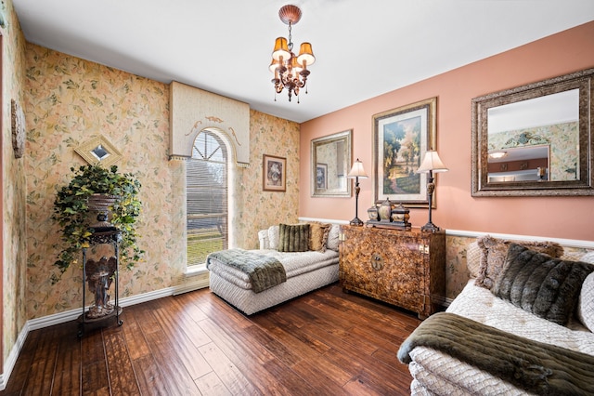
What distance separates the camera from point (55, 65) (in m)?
2.44

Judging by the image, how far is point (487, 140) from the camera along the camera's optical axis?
250 cm

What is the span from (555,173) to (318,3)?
8.20 feet

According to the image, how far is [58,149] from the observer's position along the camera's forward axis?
2.45 metres

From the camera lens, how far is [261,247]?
379cm

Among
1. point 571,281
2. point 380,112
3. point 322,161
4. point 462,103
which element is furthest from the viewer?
point 322,161

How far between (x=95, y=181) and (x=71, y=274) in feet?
3.60

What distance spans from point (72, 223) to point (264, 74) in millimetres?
2516

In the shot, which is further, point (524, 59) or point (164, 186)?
point (164, 186)

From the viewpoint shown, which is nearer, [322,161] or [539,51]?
[539,51]

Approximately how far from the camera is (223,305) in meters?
2.88

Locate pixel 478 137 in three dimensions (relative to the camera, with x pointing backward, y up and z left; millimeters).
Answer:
(-2559, 647, -1931)

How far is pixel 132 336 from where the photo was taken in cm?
224

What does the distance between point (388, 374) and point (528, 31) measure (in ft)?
10.2

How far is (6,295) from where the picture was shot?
1.74 m

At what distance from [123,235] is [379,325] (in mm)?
2803

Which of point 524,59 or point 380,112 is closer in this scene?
point 524,59

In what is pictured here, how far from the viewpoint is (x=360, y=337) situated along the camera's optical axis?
220 centimetres

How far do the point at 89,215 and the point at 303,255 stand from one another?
2.46 meters

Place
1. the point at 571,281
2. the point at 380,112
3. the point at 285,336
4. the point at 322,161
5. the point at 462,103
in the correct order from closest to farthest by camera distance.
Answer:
1. the point at 571,281
2. the point at 285,336
3. the point at 462,103
4. the point at 380,112
5. the point at 322,161

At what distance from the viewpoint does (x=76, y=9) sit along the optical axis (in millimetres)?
1925

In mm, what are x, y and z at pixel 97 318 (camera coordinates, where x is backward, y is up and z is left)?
(-2334, -1167, 1932)

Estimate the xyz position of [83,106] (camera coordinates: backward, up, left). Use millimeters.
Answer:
(-2584, 982, 2299)
